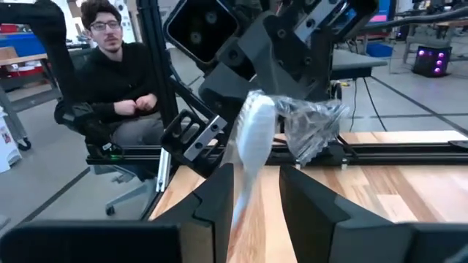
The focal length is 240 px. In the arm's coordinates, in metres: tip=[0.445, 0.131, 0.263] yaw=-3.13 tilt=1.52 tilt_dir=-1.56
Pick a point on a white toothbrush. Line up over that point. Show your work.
White toothbrush: at (251, 139)
Spot straight below the gripper: (257, 172)
Error right in the image: about -0.002 m
Error up in the image: about 0.002 m
Image right, in the arm's axes = (cos(yaw), sin(yaw)) = (cos(-3.13), sin(-3.13)) = (-1.000, -0.012)
Image up, in the arm's axes = (-sin(yaw), cos(yaw)) = (0.012, -1.000)
Move = error right * image right + error up * image up = -0.002 * (-1.000, -0.012) + 0.002 * (0.012, -1.000) = (0.002, -0.002) m
Goal = tip + move = (0.445, 0.131) + (0.002, -0.002) = (0.447, 0.129) m
Distance to move = sqrt(0.002^2 + (-0.002)^2) = 0.003 m
Lined up already (within 0.02 m)? 0.003 < 0.02, so yes
